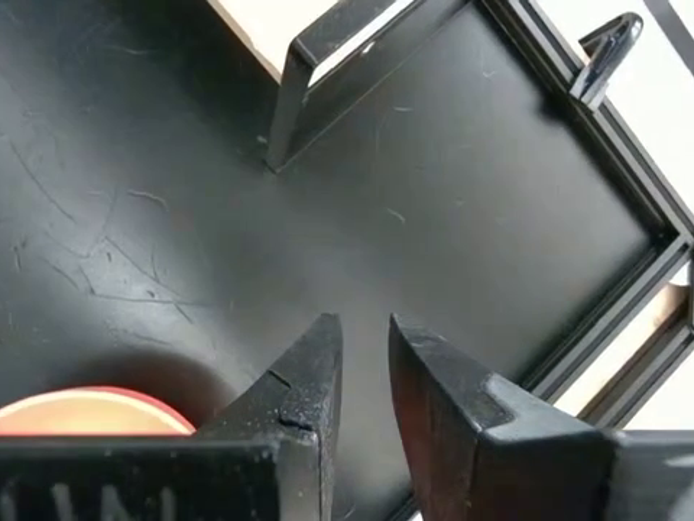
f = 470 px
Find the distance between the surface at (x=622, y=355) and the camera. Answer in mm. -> 366 millimetres
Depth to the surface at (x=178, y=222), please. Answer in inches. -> 11.9 inches
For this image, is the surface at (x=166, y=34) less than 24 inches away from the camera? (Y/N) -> Y
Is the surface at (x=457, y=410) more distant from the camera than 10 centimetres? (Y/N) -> N
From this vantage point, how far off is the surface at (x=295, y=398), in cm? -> 6.6 centimetres
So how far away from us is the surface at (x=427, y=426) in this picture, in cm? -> 8.1 centimetres
